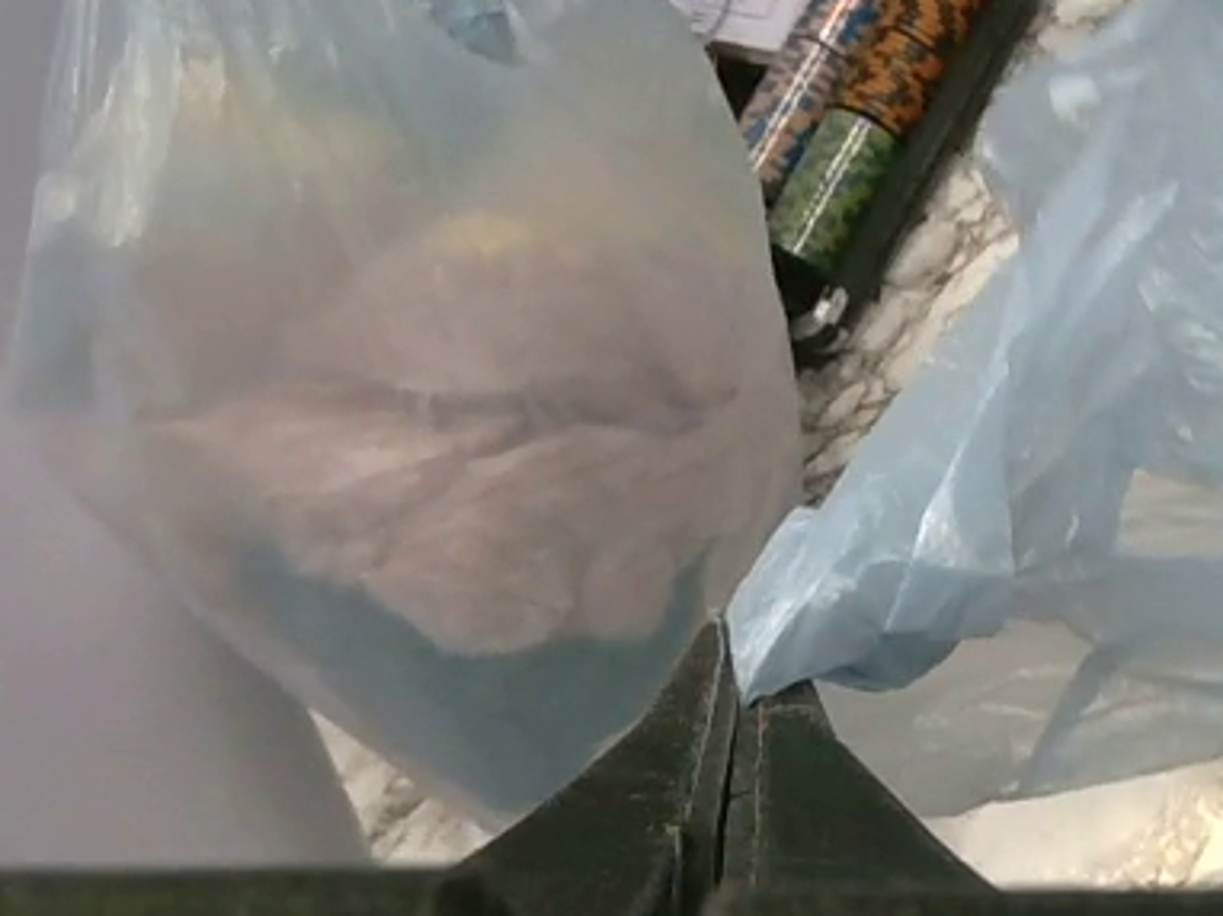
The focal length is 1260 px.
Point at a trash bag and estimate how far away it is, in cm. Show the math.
Pixel: (398, 334)
Edge pixels: (34, 224), (776, 302)
Size in pixels = √((776 - 34)² + (302 - 224)²) = 746 px
Actual size ≈ 22.6 cm
Distance from the camera = focal length · actual size / size in pixels = 1260 · 22.6 / 746 = 38.2 cm
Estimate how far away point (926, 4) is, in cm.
54.2
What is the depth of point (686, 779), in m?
0.095
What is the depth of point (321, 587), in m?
0.400
